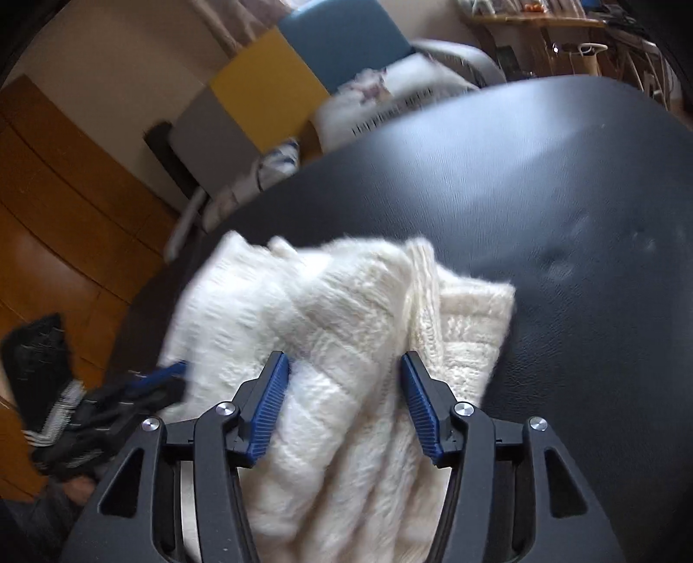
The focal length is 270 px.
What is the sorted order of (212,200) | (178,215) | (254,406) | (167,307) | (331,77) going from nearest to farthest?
(254,406) < (167,307) < (331,77) < (212,200) < (178,215)

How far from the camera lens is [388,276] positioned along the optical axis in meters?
0.114

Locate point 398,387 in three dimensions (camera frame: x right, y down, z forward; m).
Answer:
(0.026, 0.045, 0.113)

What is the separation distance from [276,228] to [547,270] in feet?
1.030

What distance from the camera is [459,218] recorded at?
0.627ft

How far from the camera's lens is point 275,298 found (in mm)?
131

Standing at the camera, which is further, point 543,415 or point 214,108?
point 214,108

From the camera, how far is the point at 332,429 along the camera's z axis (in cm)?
9.6

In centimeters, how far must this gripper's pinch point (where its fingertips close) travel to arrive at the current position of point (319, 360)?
2.3

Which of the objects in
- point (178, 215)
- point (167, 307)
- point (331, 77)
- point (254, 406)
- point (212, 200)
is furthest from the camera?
point (178, 215)

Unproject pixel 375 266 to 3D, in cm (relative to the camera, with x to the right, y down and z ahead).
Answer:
(1.5, -1.0, 11.4)

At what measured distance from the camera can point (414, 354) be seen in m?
0.109

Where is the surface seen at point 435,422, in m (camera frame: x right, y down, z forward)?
(0.029, 0.042, 0.072)

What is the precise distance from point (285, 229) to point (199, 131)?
3.488 ft

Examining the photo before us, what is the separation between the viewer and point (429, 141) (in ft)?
0.882

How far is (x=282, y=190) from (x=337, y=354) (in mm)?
368

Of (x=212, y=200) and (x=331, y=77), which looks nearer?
(x=331, y=77)

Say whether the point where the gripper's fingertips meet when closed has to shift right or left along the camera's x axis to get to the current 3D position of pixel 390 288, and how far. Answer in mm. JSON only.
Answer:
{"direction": "right", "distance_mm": 20}

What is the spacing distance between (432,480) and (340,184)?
316 mm

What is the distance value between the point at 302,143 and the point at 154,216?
45.84 inches

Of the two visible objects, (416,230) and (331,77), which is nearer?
(416,230)

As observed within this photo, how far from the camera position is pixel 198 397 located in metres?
0.125

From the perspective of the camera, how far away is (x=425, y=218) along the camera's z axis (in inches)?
8.31

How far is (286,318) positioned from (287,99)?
106.3 cm

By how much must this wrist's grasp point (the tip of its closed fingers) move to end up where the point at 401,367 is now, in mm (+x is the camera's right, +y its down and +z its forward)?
(25, -2, -17)

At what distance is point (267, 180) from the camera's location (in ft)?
2.662

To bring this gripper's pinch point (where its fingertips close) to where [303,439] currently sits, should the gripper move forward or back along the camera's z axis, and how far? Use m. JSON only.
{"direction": "back", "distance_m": 0.038}
